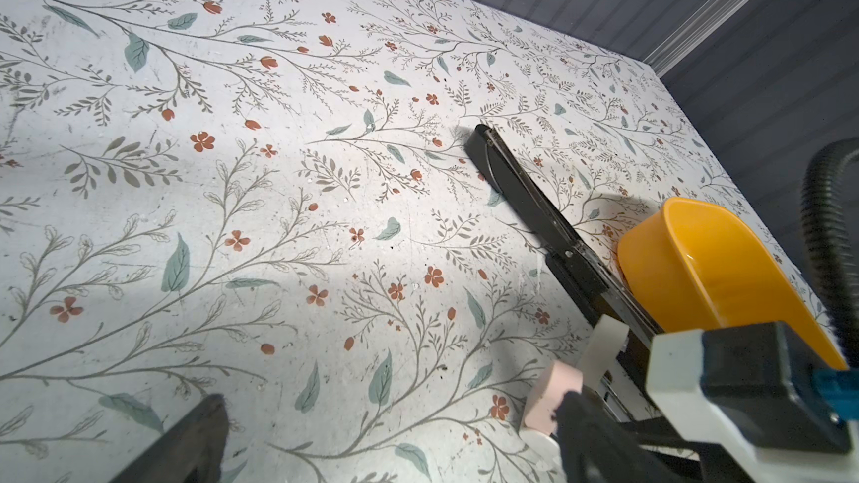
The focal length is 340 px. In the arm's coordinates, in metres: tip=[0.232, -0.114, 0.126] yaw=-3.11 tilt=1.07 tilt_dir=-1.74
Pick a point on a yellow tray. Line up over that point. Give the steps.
Yellow tray: at (696, 291)
Going straight down, the gripper lands at: (315, 433)
Gap right in the picture ~ 0.297 m
Gap up in the picture ~ 0.096 m
Picture right, in the arm's axes = (cos(yaw), sin(yaw)) = (cos(-3.11), sin(-3.11)) = (-1.000, -0.032)
Picture up, in the arm's axes = (-sin(yaw), cos(yaw)) = (0.032, -1.000)
Move = gap right * picture right + gap up * picture up = 0.297 * (-1.000, -0.032) + 0.096 * (0.032, -1.000) = (-0.294, -0.106) m
New position = tip + move = (0.232, -0.114) + (-0.294, -0.106) = (-0.062, -0.220) m
Distance to move = sqrt((-0.294)**2 + (-0.106)**2) = 0.313 m
Lined up already (within 0.02 m)? 0.313 >= 0.02, so no
